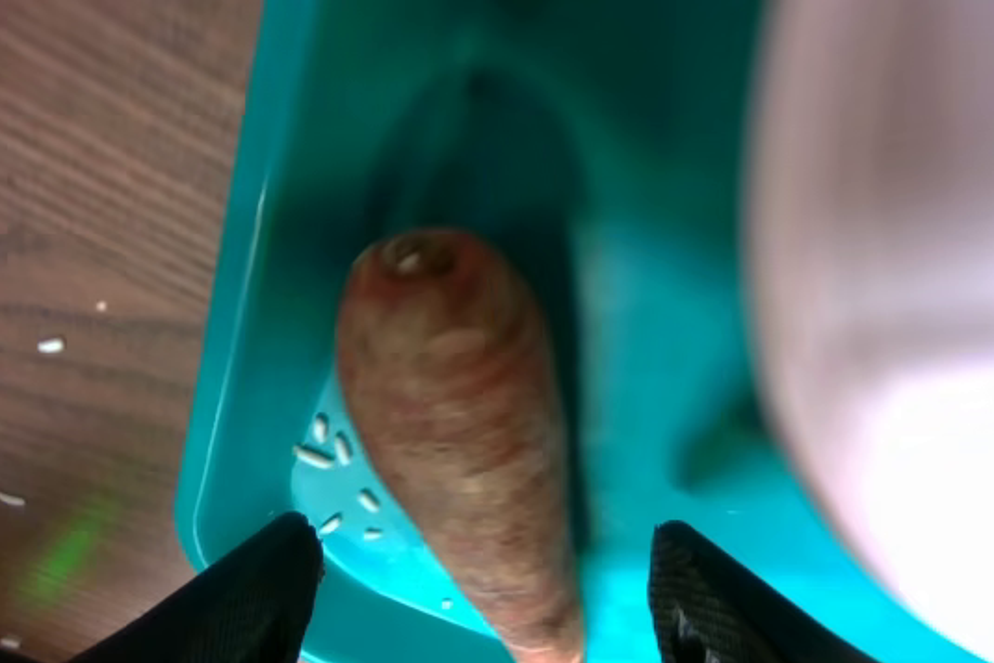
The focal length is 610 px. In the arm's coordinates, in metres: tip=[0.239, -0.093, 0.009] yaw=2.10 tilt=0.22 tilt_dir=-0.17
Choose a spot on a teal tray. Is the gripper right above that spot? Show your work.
Teal tray: at (526, 117)
Going straight down, the gripper lands at: (479, 545)
Offset right in the image ≈ 0.003 m
Offset up in the image ≈ 0.062 m
Image right, in the arm's axes = (cos(yaw), sin(yaw)) = (cos(2.10), sin(2.10)) = (-0.505, 0.863)
Image up, in the arm's axes = (-sin(yaw), cos(yaw)) = (-0.863, -0.505)
Move = offset right × image right + offset up × image up = 0.003 × (-0.505, 0.863) + 0.062 × (-0.863, -0.505) = (-0.055, -0.029) m
Target = tip + move = (0.239, -0.093) + (-0.055, -0.029) = (0.184, -0.122) m
Distance to move = √((-0.055)² + (-0.029)²) = 0.062 m
Lined up (within 0.02 m)? 0.062 ≥ 0.02, so no
